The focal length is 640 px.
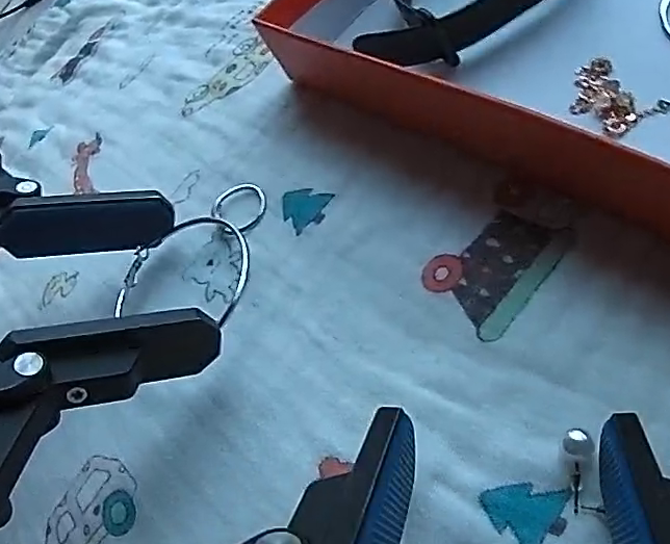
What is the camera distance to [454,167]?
17.6 cm

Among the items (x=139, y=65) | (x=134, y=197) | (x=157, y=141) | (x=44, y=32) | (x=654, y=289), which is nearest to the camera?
(x=654, y=289)

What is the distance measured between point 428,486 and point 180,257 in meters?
0.112

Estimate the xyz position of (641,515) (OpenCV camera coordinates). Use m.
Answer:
(0.043, 0.037, 0.081)

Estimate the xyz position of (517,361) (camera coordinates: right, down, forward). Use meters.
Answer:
(0.041, 0.021, 0.140)

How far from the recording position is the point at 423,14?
18.1 centimetres

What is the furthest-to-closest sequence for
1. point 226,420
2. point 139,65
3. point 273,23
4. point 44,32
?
point 44,32, point 139,65, point 273,23, point 226,420

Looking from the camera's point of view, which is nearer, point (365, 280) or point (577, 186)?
point (577, 186)

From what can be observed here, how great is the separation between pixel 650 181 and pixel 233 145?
0.485 ft

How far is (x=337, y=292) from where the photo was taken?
0.562 feet

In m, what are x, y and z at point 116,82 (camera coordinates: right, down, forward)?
(-0.112, -0.090, 0.294)

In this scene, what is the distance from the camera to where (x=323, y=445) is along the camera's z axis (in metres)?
0.150

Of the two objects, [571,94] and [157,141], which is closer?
[571,94]

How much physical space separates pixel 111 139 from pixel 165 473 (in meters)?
0.157

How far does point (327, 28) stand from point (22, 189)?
122 millimetres

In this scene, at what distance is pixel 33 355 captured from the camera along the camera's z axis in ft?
0.435

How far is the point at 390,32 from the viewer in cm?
18.8

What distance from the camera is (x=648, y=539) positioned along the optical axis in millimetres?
75

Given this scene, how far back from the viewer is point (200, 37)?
0.279 meters

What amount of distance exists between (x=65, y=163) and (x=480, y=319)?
8.34 inches

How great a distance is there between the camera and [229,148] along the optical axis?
0.734 ft

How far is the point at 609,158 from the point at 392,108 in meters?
0.077

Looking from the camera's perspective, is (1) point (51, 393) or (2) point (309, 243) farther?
(2) point (309, 243)
